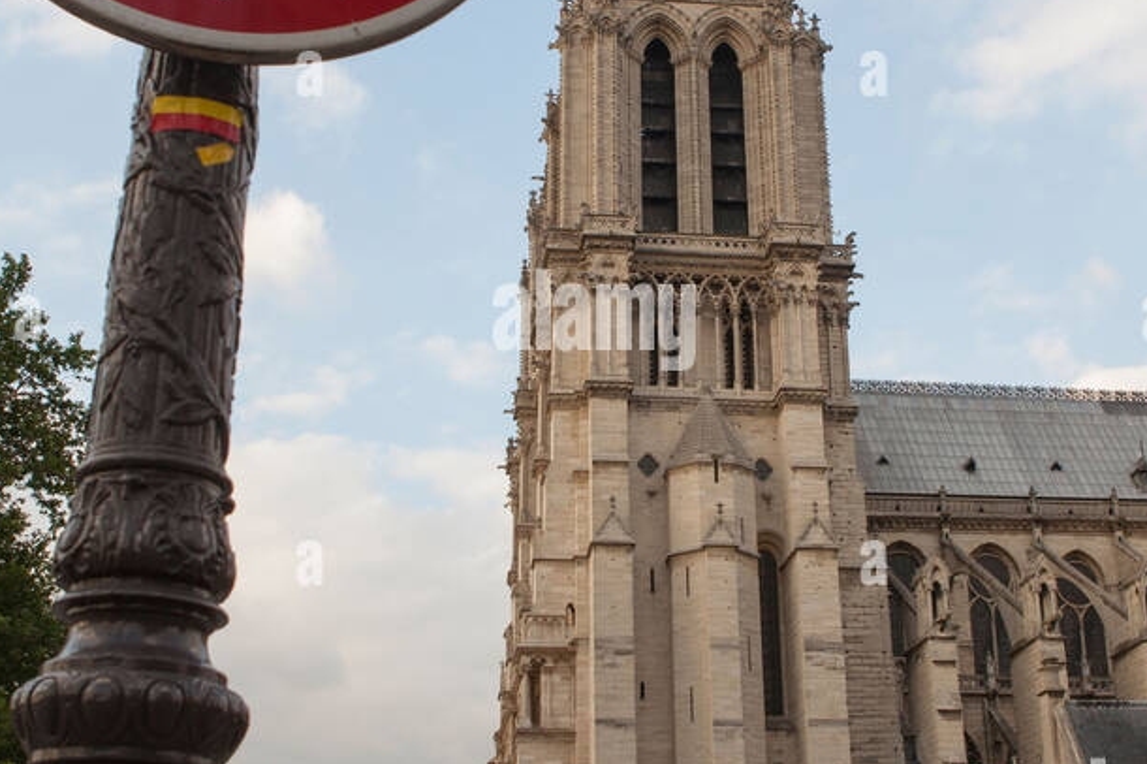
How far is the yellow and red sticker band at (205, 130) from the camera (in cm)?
247.5
